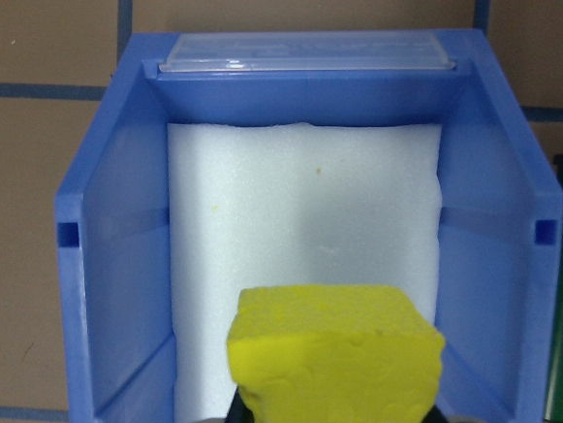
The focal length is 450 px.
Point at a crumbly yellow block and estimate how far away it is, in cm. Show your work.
Pixel: (336, 364)
Edges: (232, 375), (439, 375)
Size in the image = 439 - 232 = 207 px
Physical size ≈ 5.7 cm
Depth = focal length × physical size / size in the image = 450 × 5.7 / 207 = 12.4 cm
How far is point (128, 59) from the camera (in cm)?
25.9
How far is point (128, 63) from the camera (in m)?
0.26
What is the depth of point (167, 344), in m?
0.29
